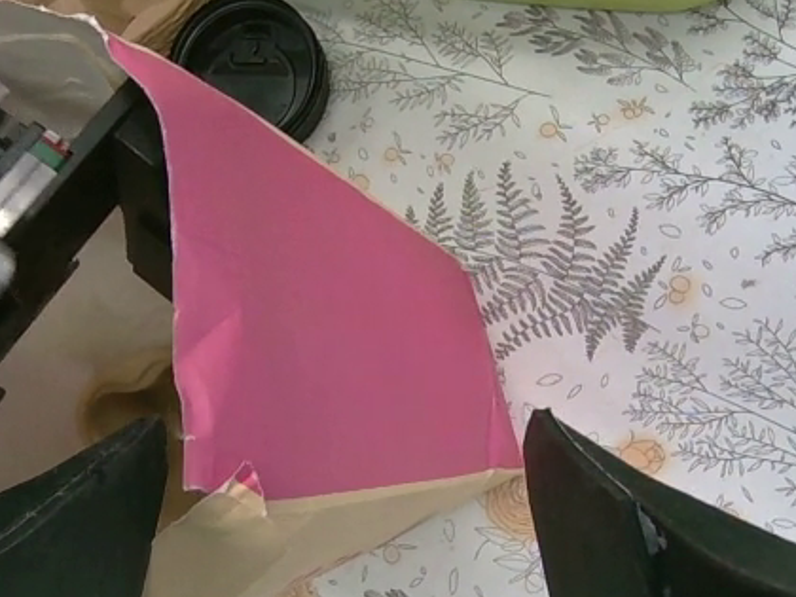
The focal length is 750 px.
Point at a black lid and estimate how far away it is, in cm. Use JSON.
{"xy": [245, 44], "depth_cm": 44.1}
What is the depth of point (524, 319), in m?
0.380
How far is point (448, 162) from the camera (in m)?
0.412
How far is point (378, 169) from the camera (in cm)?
42.8
